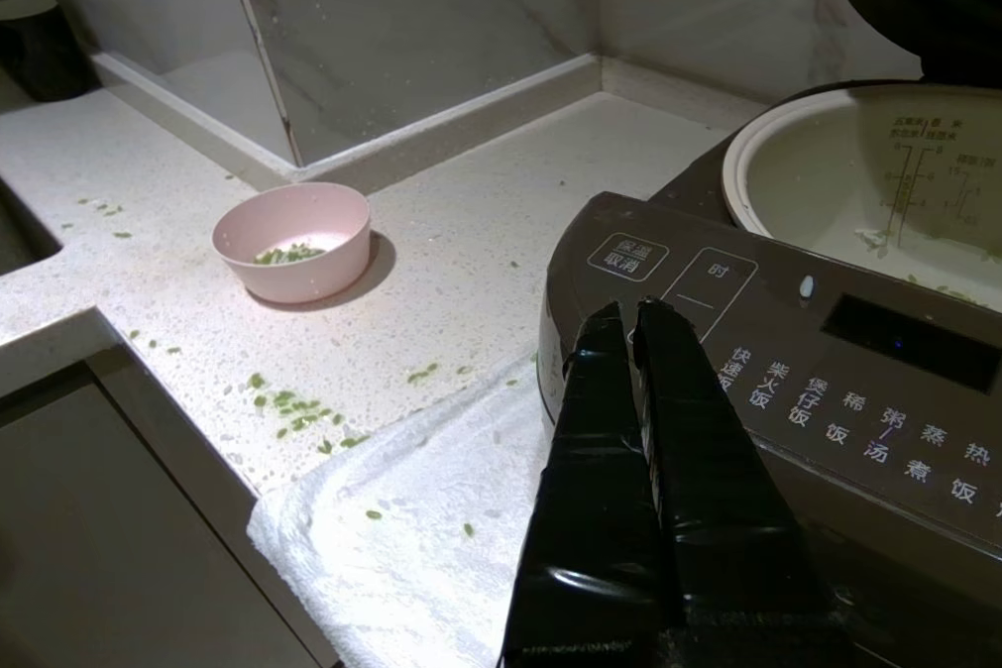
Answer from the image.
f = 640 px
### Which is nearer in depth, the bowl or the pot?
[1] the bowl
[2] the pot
2

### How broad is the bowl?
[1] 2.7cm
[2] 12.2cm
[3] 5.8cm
2

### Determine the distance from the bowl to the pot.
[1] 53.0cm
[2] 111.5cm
1

